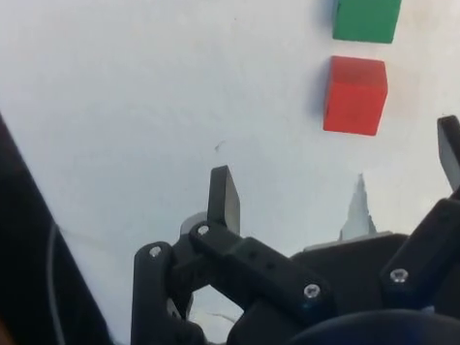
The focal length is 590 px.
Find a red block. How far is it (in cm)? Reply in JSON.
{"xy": [356, 96], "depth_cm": 50.8}
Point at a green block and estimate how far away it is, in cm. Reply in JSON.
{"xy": [366, 15], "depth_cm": 45.9}
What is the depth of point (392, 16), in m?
0.457
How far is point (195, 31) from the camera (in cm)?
53.6
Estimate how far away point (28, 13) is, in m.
0.541
